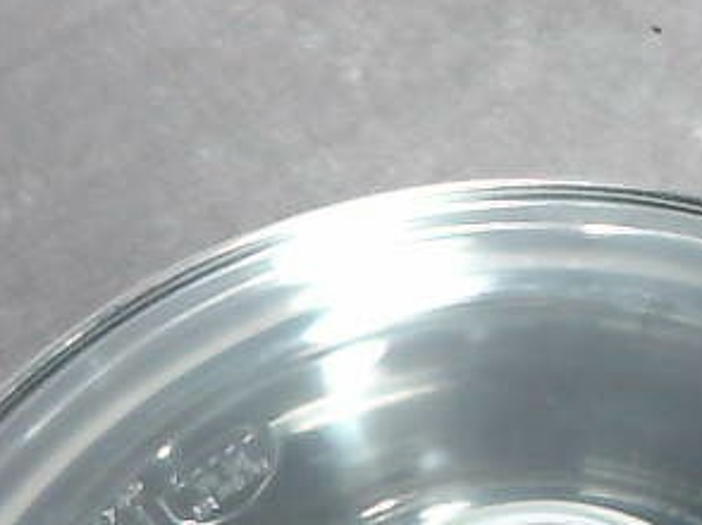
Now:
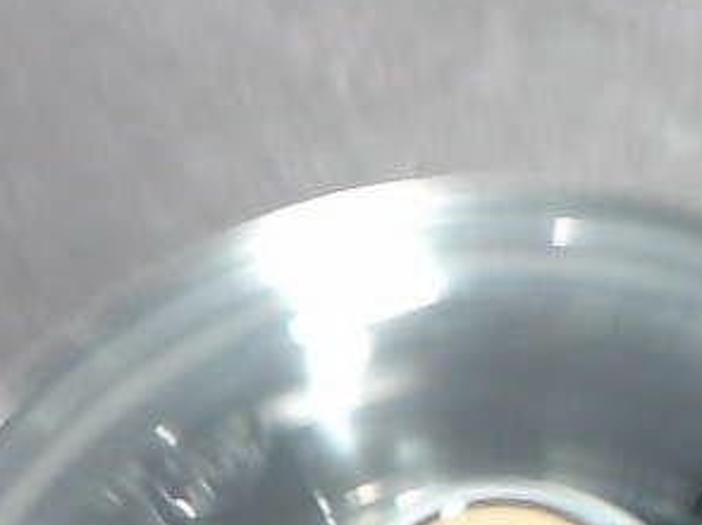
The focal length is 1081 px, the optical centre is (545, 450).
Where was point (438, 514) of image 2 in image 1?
out of view
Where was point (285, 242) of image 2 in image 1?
[298, 240]
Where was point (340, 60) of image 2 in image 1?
[353, 57]
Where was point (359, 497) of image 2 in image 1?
[378, 512]
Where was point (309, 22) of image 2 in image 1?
[321, 17]
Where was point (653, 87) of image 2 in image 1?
[679, 82]
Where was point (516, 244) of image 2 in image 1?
[548, 242]
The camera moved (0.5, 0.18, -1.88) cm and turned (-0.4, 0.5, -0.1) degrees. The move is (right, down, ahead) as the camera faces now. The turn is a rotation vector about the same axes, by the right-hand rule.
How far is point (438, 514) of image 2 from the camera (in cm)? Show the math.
Same point in image 1: out of view, so can't triangulate
Estimated depth ≈ 15.0 cm
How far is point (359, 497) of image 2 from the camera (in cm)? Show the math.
Same point in image 1: (378, 512)
Lens distortion: small
Corrected for the turn = (378, 512) rotated by (0.4, -0.5, 0.1) degrees = (368, 504)
Shift in x = 368 − 359 = 9 px, too small to triangulate
Estimated depth ≈ 26.3 cm
